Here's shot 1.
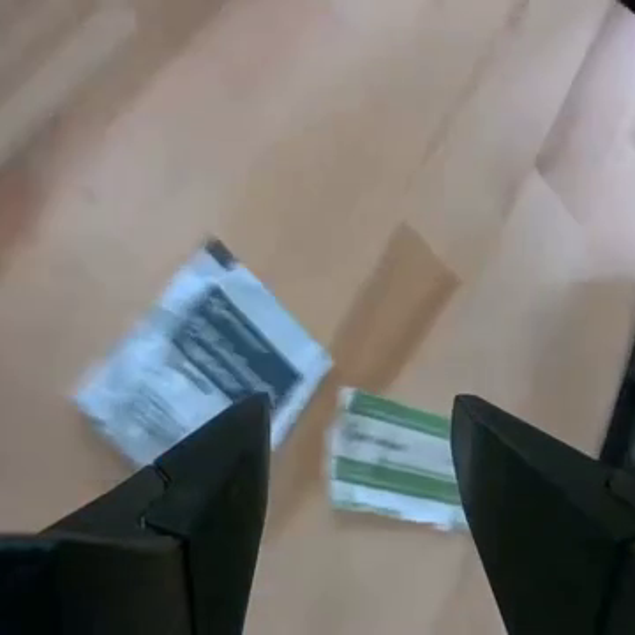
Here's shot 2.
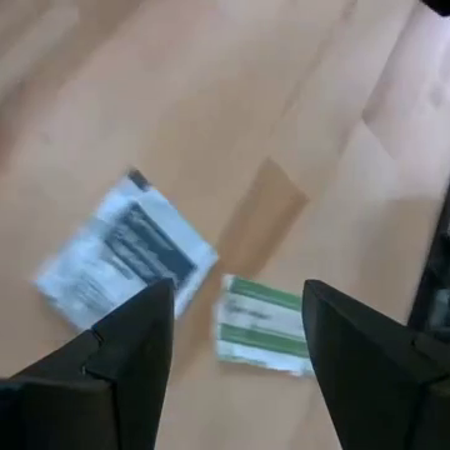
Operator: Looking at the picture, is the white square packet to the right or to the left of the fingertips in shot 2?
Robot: left
